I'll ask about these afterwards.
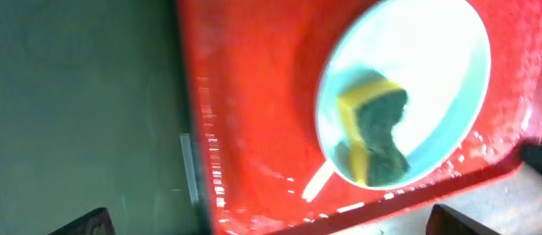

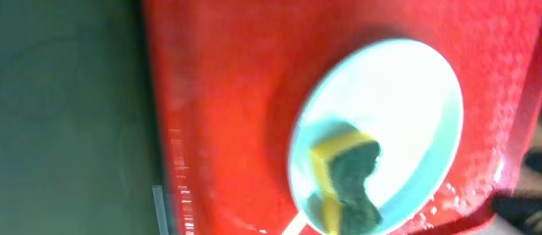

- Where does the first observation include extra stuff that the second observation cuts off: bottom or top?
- bottom
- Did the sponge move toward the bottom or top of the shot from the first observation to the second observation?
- bottom
